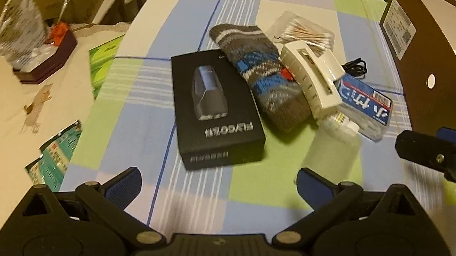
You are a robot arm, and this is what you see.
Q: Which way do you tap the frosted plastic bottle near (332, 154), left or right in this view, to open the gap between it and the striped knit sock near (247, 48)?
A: Right
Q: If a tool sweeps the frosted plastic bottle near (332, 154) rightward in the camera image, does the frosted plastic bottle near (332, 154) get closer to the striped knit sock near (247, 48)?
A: No
